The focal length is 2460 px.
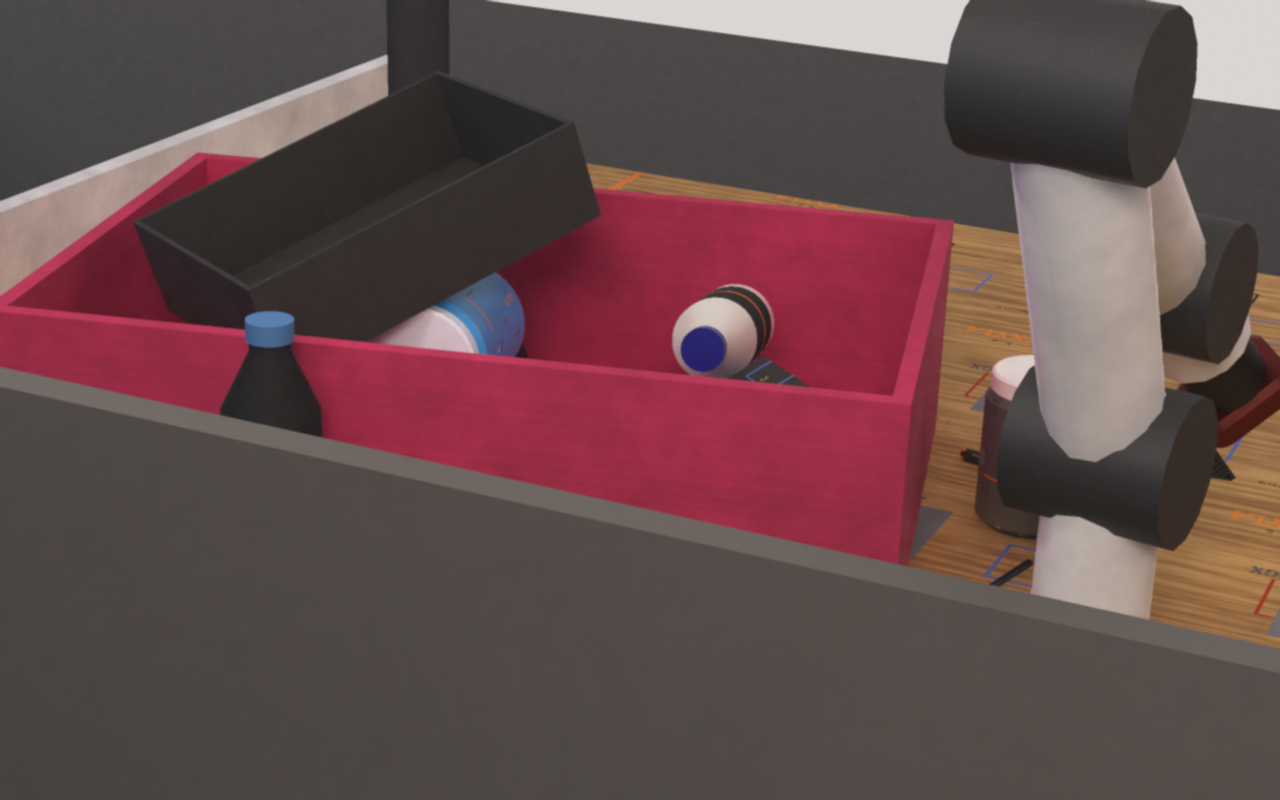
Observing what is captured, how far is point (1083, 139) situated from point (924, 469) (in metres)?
0.650

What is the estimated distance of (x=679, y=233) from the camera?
1889 mm

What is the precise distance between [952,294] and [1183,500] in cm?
89.3

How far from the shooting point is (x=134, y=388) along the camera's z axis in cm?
158.4

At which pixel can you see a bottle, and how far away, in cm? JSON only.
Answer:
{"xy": [723, 332], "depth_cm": 167.0}

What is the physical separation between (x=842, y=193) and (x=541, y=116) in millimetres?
3371

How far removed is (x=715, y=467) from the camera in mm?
1528

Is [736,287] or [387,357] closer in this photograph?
[387,357]

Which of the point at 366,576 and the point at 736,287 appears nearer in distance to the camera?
the point at 366,576

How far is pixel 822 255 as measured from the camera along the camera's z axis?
1.874 meters

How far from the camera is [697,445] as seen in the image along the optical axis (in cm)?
152.5

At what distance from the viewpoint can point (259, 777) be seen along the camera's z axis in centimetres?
109.8

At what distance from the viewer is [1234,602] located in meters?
1.645

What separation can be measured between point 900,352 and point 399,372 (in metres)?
0.493

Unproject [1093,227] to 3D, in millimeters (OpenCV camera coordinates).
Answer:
(225, -86, 1220)

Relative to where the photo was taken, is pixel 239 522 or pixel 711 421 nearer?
pixel 239 522

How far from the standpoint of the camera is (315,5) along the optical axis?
21.339 feet

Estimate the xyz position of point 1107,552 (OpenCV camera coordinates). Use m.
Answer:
(0.259, 0.084, 1.358)
